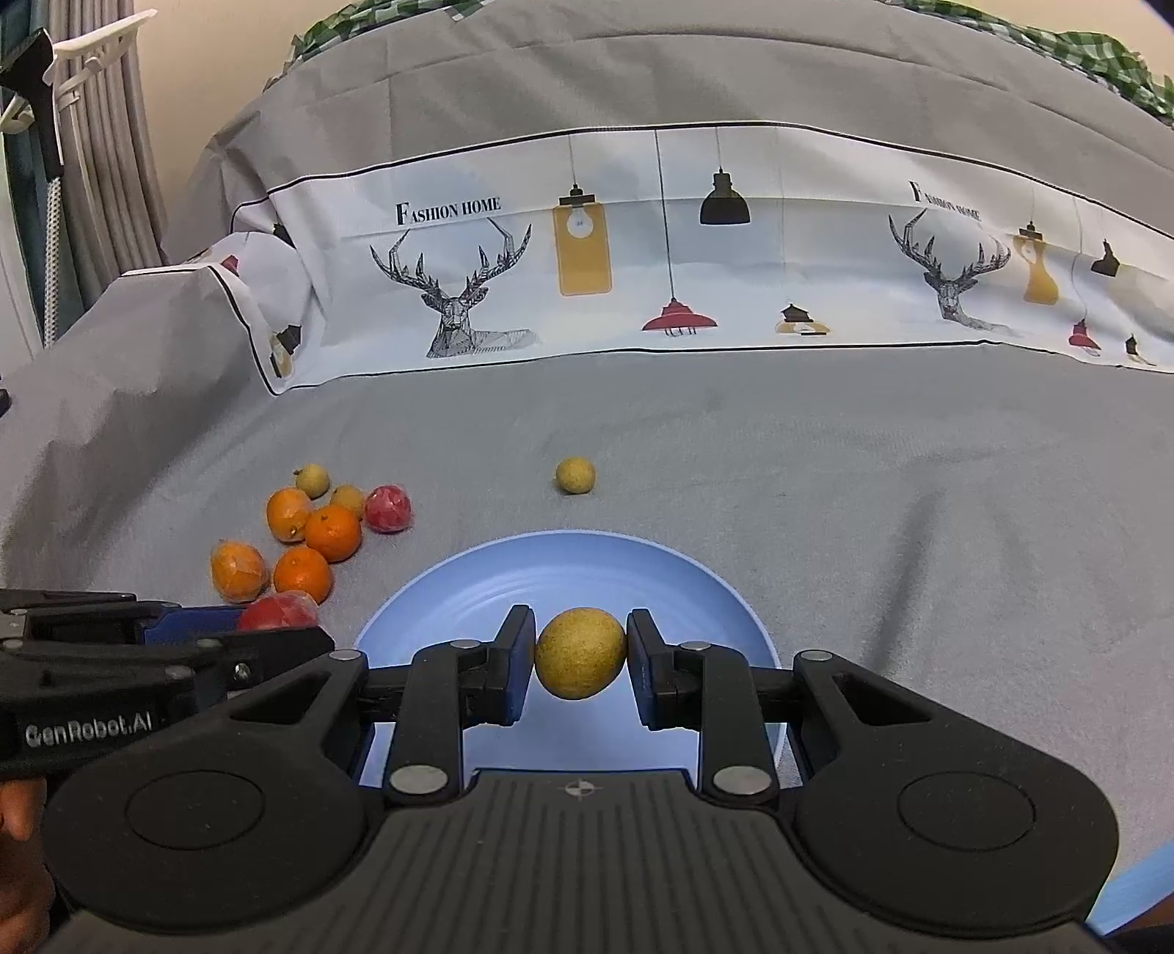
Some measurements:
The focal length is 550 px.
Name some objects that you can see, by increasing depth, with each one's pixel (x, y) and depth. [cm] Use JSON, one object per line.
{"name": "red round fruit", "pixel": [289, 608], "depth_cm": 17.2}
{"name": "blue plate", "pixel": [469, 594], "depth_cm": 29.1}
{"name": "orange tangerine", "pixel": [302, 568], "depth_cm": 29.6}
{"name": "orange tangerine", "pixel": [333, 530], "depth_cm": 32.4}
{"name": "red round fruit", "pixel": [387, 508], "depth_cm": 34.5}

